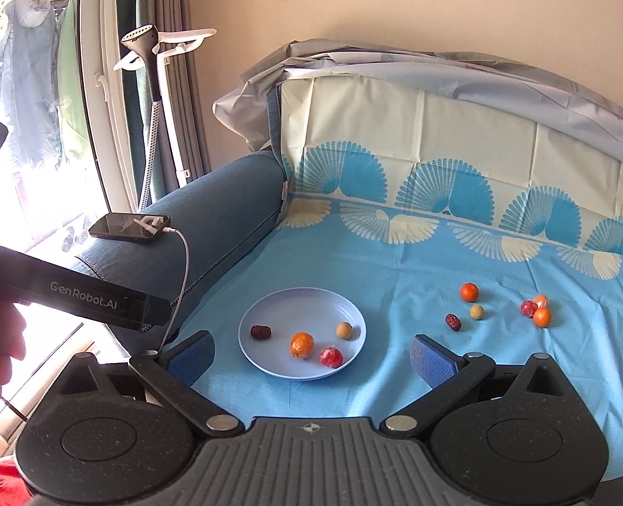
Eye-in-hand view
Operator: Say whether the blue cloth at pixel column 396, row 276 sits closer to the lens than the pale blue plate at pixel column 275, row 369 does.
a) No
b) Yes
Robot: a
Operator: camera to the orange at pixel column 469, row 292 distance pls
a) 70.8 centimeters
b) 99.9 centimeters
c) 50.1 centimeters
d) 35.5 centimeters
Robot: c
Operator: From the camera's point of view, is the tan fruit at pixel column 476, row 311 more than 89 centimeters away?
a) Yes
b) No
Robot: b
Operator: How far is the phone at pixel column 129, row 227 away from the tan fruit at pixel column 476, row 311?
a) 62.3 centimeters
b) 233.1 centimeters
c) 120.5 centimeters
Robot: a
